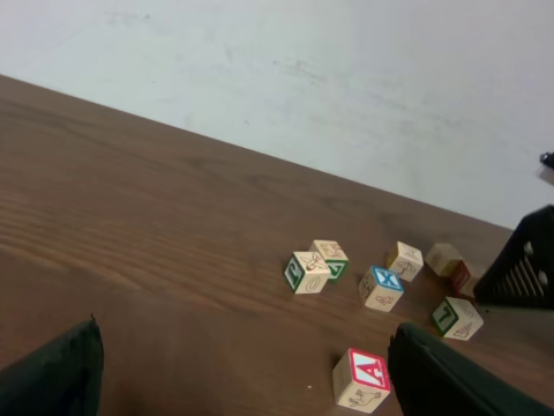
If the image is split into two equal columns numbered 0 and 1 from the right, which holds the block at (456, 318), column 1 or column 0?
Column 0
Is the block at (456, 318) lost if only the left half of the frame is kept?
Yes
